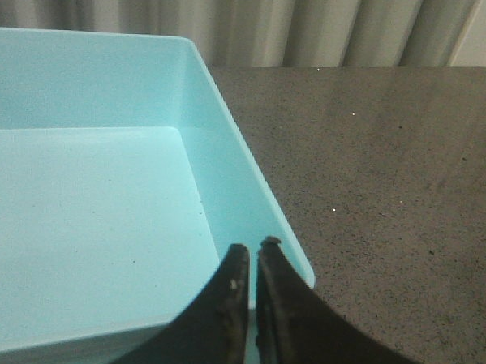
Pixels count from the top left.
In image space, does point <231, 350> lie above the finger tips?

no

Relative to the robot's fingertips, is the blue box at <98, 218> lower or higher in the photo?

higher

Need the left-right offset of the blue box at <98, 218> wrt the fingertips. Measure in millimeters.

left 119

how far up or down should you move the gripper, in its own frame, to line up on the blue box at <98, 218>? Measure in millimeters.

down 70

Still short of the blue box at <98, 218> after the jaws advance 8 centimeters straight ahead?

yes

